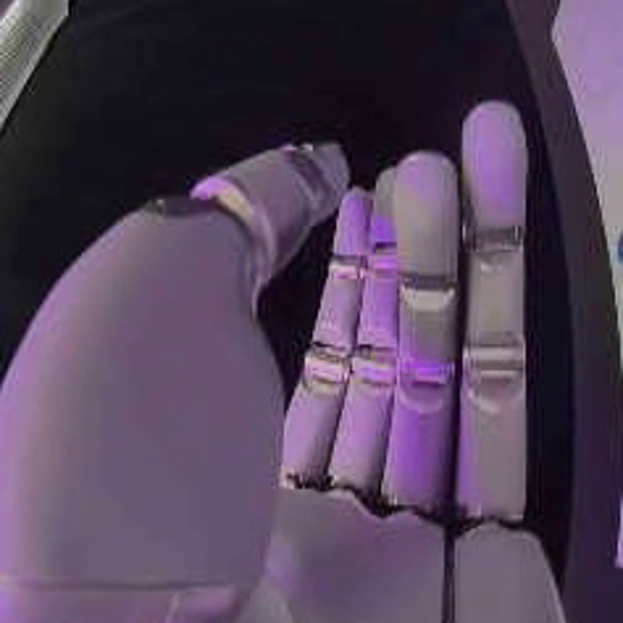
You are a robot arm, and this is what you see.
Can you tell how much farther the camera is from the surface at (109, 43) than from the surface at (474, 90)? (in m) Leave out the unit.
0.309
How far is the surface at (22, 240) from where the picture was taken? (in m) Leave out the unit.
0.842
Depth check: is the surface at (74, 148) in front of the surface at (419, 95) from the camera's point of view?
No.
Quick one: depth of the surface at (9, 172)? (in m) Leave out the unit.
0.947
